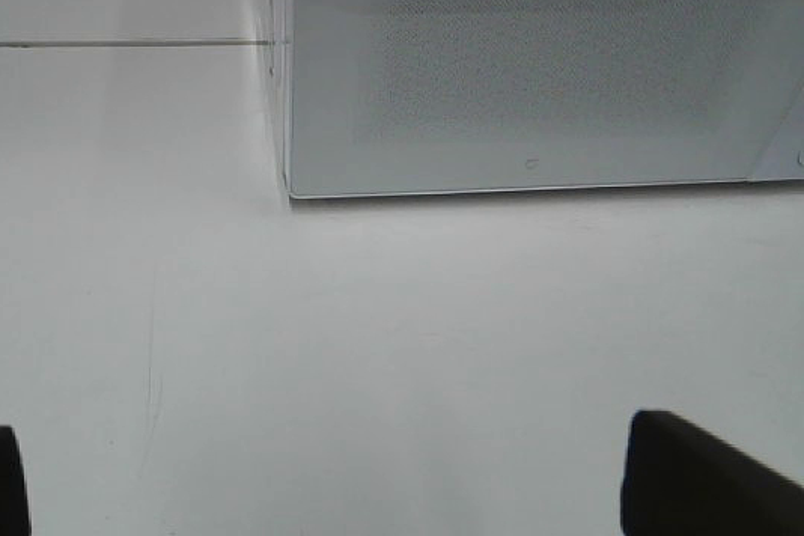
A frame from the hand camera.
Prompt: how much do we shift the wrist sideways to center the fingers on the microwave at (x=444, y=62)
Report lengths in m. Roughly is fine.
Response: Something like 0.09 meters to the right.

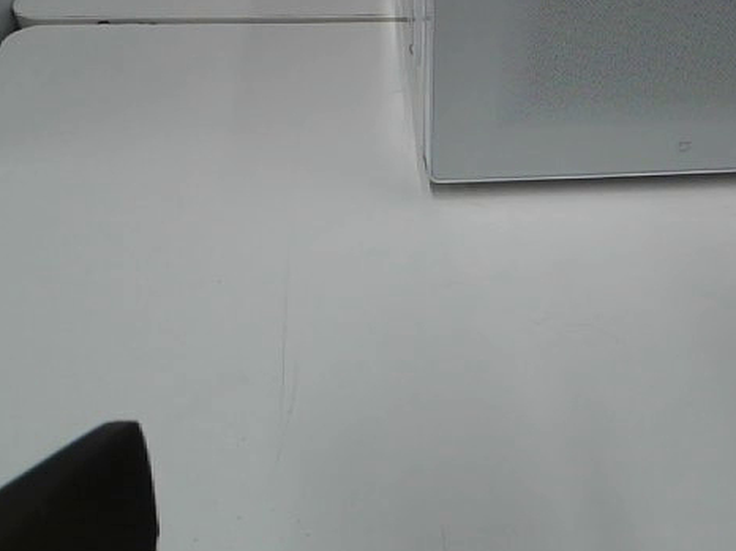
Prompt: how much do we shift the wrist sideways to center the fingers on the microwave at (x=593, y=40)
Report lengths in m. Roughly is fine.
Response: Something like 0.09 meters to the right.

